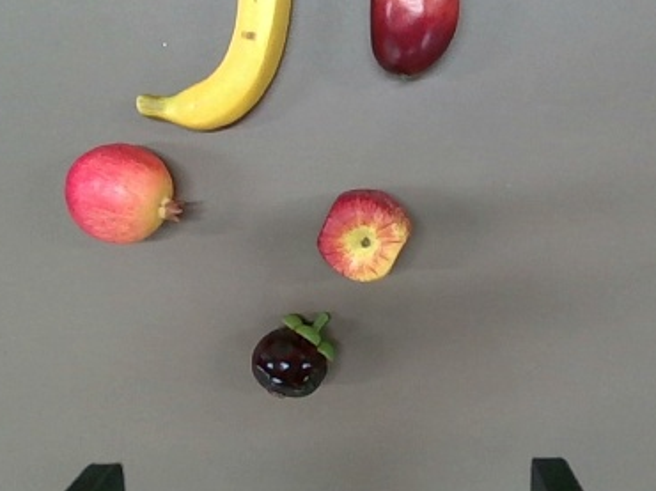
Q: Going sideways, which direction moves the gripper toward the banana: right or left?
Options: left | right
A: left
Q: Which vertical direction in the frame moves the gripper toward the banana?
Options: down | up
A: up
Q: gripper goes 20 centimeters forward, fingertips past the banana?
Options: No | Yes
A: No
